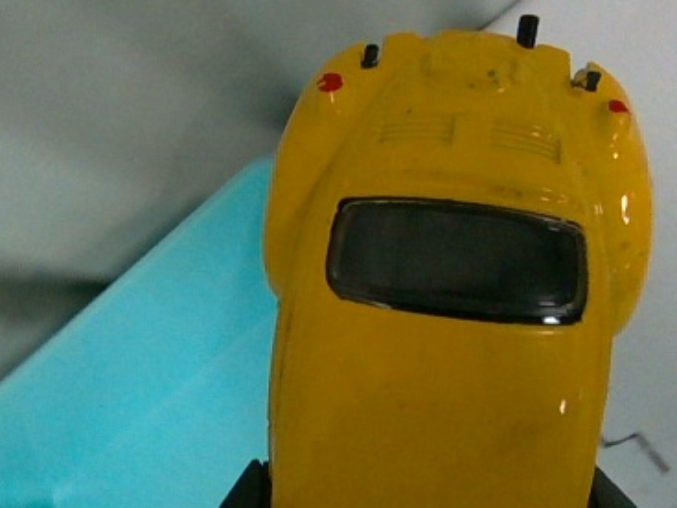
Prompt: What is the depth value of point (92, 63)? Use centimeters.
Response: around 21.7 cm

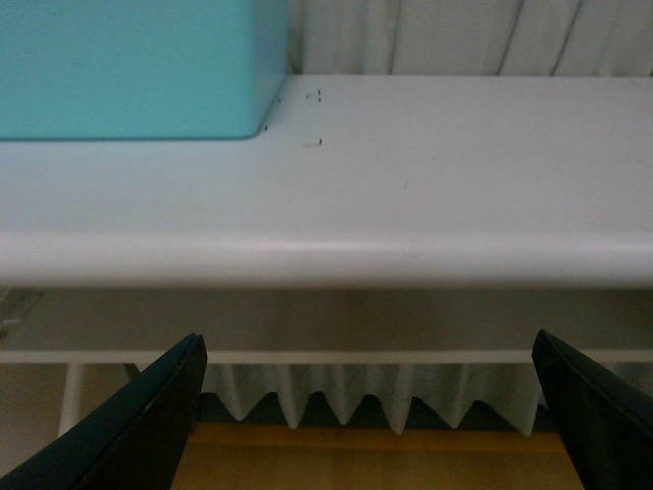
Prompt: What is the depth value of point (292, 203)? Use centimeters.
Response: around 25.0 cm

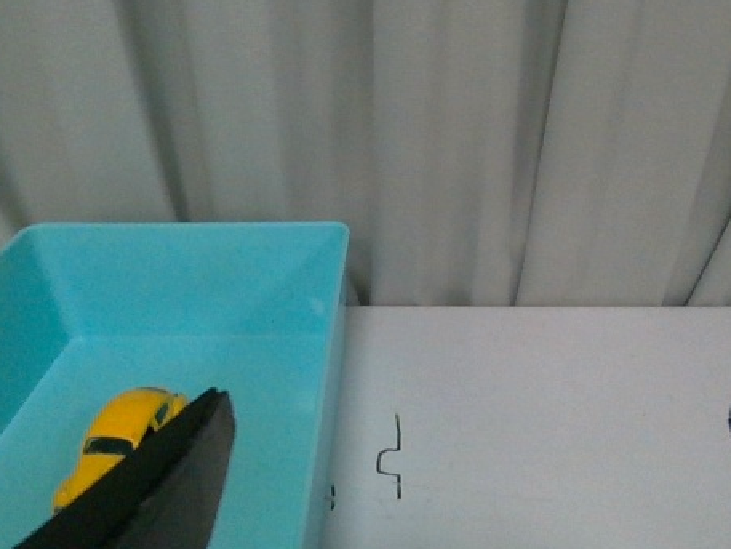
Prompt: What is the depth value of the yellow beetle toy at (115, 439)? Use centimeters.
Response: around 38.4 cm

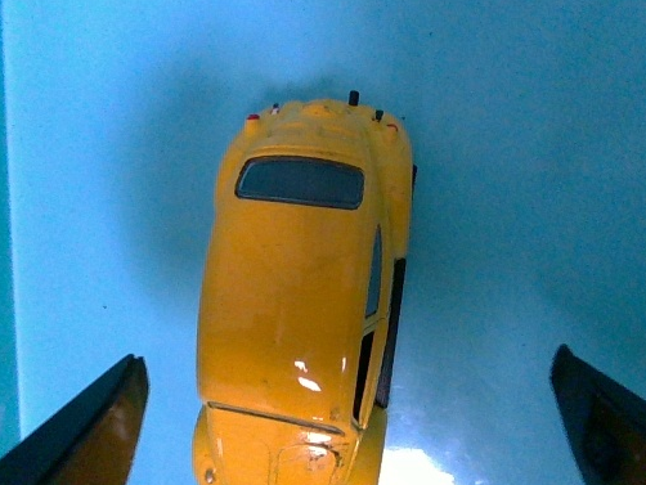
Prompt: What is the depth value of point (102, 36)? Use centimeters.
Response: around 14.8 cm

